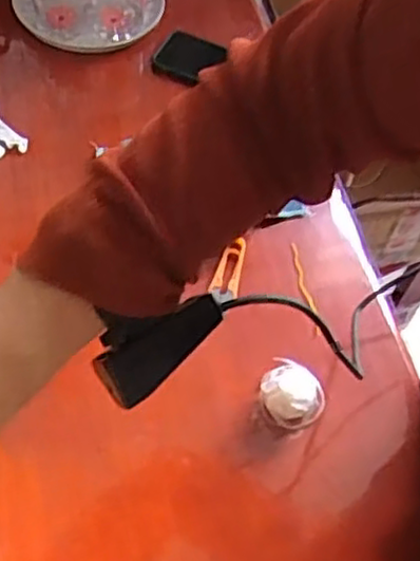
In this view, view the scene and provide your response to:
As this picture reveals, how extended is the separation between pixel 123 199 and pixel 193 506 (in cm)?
33.6

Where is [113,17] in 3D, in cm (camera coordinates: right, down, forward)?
(-11.4, -31.0, 83.6)

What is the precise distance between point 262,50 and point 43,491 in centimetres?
39.5

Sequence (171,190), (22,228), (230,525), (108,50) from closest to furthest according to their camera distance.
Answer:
(171,190) < (230,525) < (22,228) < (108,50)

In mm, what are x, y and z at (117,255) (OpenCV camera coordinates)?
(-44, -12, 347)

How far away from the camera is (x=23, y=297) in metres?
0.350

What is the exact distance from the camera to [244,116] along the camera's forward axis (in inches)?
13.69

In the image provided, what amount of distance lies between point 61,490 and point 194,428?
11.8 cm

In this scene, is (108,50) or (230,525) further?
(108,50)

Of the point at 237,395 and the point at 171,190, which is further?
the point at 237,395

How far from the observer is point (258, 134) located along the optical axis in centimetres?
35.0

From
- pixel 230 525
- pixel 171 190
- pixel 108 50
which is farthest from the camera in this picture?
pixel 108 50

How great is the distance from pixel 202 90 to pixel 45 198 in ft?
1.429

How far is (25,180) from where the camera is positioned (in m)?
0.757

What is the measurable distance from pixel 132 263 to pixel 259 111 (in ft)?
0.307

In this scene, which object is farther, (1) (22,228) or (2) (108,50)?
(2) (108,50)

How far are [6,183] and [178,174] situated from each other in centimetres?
44.7

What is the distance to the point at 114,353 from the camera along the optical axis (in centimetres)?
38.0

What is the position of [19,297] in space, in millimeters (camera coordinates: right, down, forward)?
(-91, 8, 351)

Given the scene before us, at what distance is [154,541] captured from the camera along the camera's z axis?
0.591 meters

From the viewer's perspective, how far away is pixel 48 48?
877 millimetres

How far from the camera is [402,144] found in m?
0.353

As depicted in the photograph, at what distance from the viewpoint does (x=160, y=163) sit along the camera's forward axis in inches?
13.75
